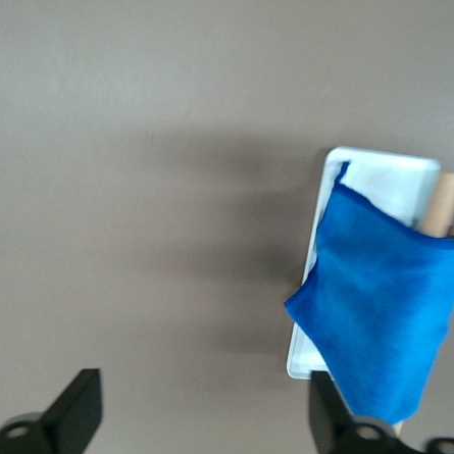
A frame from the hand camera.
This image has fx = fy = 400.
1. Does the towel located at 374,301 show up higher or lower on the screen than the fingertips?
The towel located at 374,301 is higher in the shot.
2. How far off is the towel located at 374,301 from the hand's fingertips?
The separation between the fingertips and the towel located at 374,301 measures 6.8 in.
